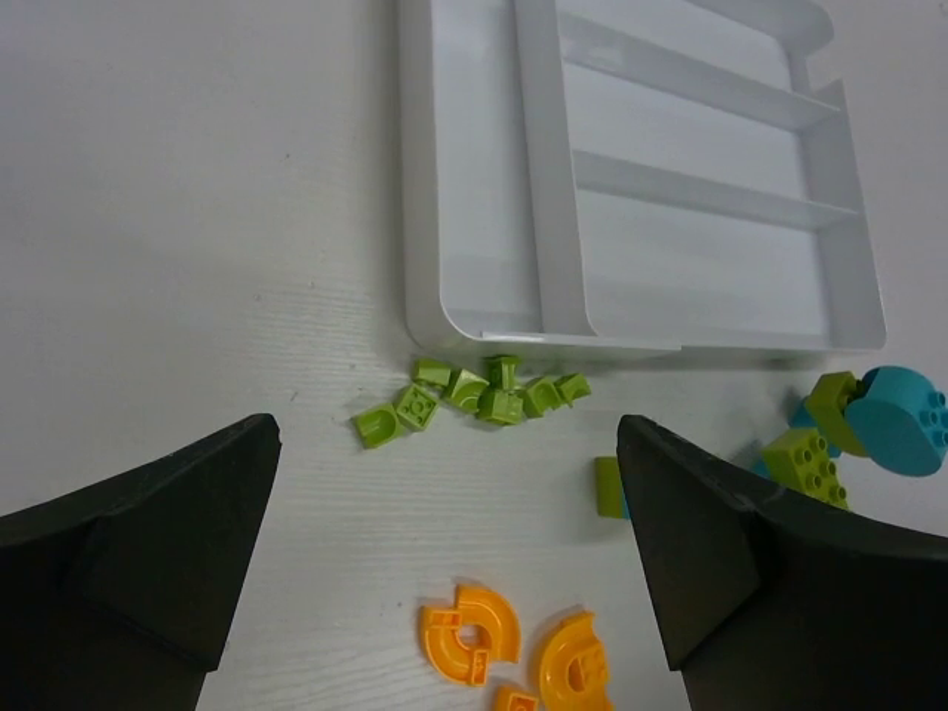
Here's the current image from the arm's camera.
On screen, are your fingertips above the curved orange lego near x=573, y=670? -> Yes.
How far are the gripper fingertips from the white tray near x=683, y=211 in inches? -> 11.2 inches.
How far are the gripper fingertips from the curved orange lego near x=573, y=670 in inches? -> 7.7 inches.
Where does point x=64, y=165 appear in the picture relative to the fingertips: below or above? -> Above.
